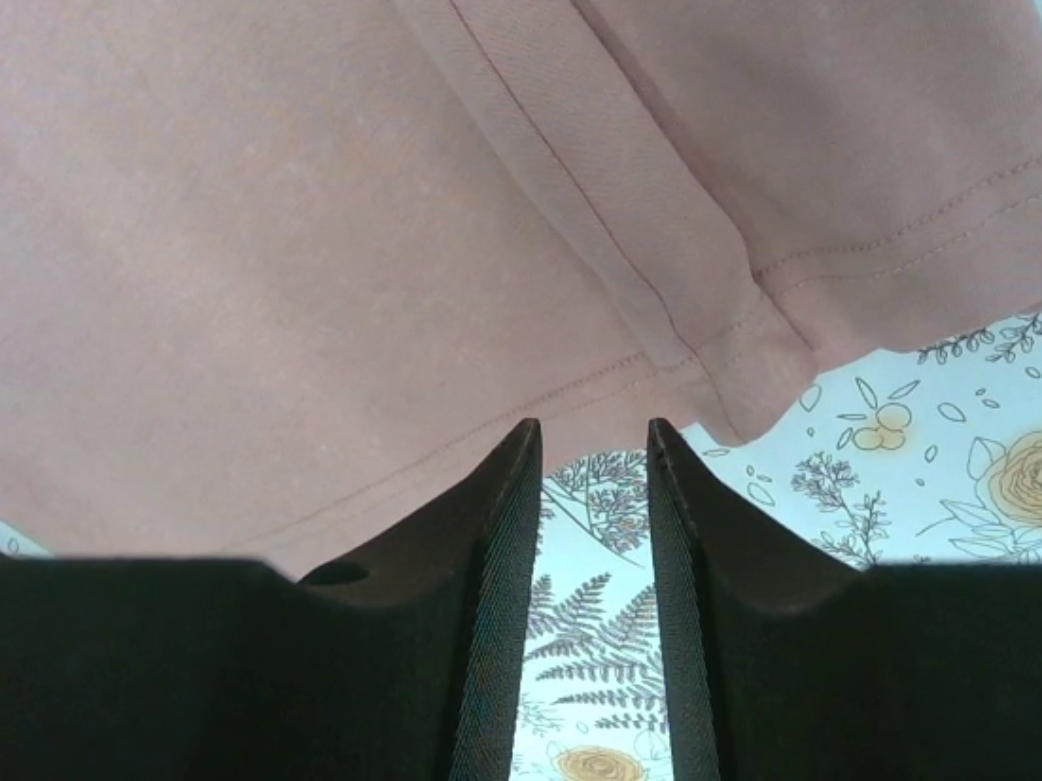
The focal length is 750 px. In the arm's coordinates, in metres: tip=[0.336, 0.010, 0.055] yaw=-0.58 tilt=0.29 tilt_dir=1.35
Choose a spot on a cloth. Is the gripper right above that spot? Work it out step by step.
Cloth: at (384, 167)
Going straight down, the gripper lands at: (612, 312)
Offset right in the image ≈ -0.052 m
Offset up in the image ≈ 0.036 m
Image right, in the arm's axes = (cos(yaw), sin(yaw)) = (cos(-0.58), sin(-0.58)) = (0.836, -0.548)
Image up, in the arm's axes = (-sin(yaw), cos(yaw)) = (0.548, 0.836)
Move = offset right × image right + offset up × image up = -0.052 × (0.836, -0.548) + 0.036 × (0.548, 0.836) = (-0.024, 0.059) m
Target = tip + move = (0.336, 0.010) + (-0.024, 0.059) = (0.312, 0.069) m
Distance to move = √((-0.024)² + 0.059²) = 0.064 m
Lined up (within 0.02 m)? 0.064 ≥ 0.02, so no
